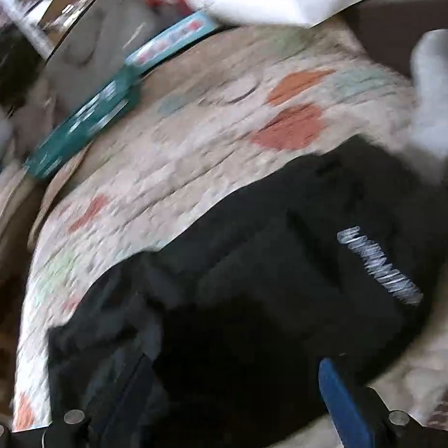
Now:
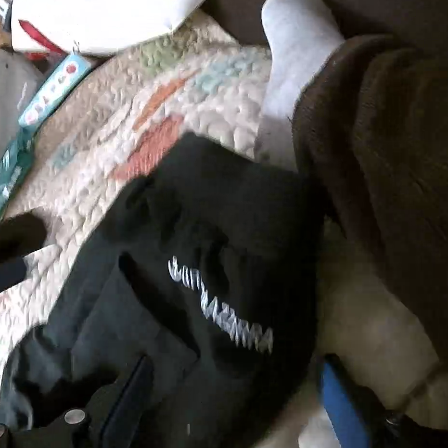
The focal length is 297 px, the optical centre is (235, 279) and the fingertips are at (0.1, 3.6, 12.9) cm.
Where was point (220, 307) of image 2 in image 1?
[391, 271]
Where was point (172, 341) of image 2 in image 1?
[326, 286]
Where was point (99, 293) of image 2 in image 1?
[250, 236]
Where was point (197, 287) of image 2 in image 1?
[368, 253]
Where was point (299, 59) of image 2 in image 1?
out of view
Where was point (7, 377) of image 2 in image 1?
[96, 292]
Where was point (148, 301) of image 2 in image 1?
[313, 253]
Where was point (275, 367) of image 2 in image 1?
[408, 318]
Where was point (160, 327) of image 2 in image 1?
[318, 275]
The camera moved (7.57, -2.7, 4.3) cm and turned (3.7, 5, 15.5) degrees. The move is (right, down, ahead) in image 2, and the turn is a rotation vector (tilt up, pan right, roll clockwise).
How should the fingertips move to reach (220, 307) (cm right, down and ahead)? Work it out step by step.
Match in image 1: (391, 271)
Lens distortion: too large to triangulate
Depth by eye ≈ 11.3 cm
Right of the camera = (x - centre x) * depth / focal length = (220 - 235) * 11.3 / 297 = -0.6 cm
Down from the camera = (y - centre y) * depth / focal length = (307 - 279) * 11.3 / 297 = 1.1 cm
From the fingertips = (right, down, depth) - fingertips = (-0.6, 1.1, 11.3) - (0.1, 3.6, 12.9) = (-0.7, -2.5, -1.6) cm
Between the fingers? no
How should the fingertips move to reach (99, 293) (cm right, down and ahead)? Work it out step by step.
Match in image 1: (250, 236)
Lens distortion: too large to triangulate
Depth by eye ≈ 17.1 cm
Right of the camera ≈ -8.5 cm
Down from the camera ≈ 0.9 cm
From the fingertips = (right, down, depth) - fingertips = (-8.5, 0.9, 17.1) - (0.1, 3.6, 12.9) = (-8.6, -2.7, 4.2) cm
Between the fingers? no
